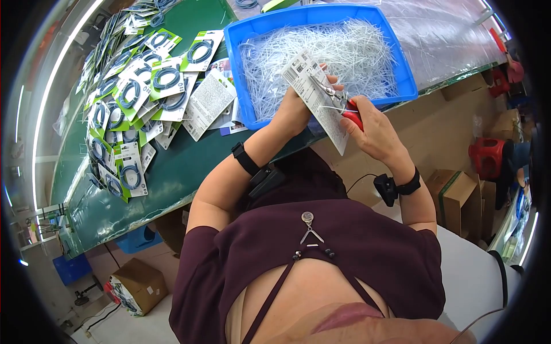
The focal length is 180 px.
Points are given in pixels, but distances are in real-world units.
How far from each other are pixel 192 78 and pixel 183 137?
0.168 m

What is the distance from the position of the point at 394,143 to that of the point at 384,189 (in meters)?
0.102

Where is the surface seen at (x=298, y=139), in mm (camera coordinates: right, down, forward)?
(56, -68, 410)

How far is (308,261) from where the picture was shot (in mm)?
188

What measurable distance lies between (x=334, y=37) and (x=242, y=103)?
0.280 metres

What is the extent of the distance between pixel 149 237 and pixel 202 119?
121.0 cm

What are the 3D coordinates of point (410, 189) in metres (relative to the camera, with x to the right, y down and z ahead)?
(0.256, 0.040, 0.256)

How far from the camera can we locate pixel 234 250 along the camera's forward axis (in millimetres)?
190

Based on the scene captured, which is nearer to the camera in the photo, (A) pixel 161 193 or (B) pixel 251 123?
(B) pixel 251 123

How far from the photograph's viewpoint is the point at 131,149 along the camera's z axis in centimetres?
41.6

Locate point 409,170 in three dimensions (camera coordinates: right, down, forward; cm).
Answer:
(24.1, 0.4, 24.6)

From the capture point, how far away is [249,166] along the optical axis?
1.016 ft

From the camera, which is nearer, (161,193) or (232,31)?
(232,31)

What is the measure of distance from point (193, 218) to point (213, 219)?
4.3 centimetres

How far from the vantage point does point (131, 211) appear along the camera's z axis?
50.2 cm

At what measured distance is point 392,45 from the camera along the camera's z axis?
0.974 feet

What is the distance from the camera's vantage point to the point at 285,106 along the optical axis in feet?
0.891

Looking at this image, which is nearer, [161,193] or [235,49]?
[235,49]

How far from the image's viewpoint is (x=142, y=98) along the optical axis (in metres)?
0.333

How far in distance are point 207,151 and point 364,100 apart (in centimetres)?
38.5

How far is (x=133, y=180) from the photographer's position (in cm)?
44.0
